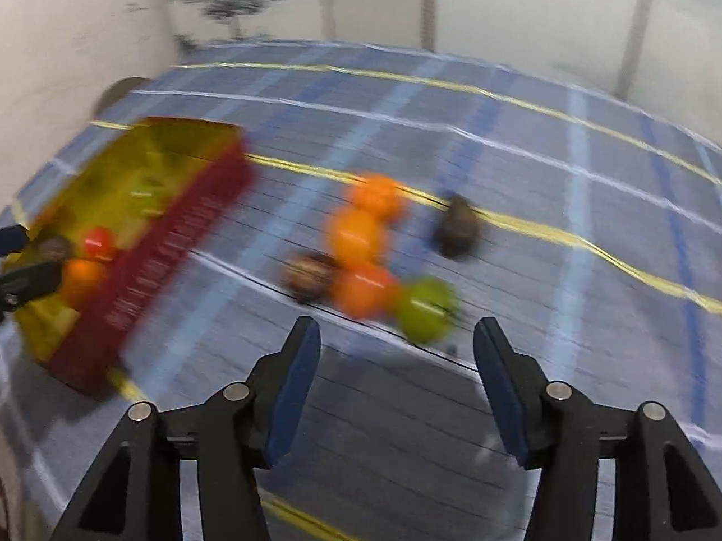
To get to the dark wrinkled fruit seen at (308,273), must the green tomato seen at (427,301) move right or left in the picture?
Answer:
left
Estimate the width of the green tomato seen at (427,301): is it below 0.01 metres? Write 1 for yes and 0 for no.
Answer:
0
